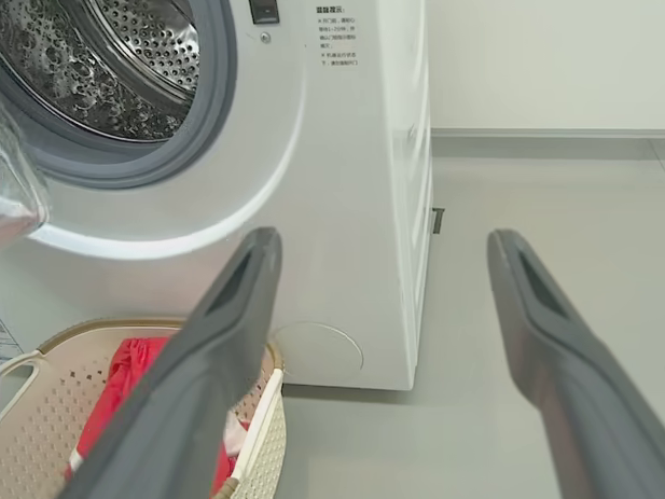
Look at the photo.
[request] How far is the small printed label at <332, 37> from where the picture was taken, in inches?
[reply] about 15.8 inches
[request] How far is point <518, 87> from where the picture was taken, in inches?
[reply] about 39.7 inches
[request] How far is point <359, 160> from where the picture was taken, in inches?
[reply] about 18.0 inches
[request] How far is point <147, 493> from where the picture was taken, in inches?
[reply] about 2.4 inches
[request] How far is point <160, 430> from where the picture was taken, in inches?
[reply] about 2.7 inches
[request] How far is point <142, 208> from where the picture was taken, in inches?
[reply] about 21.9 inches
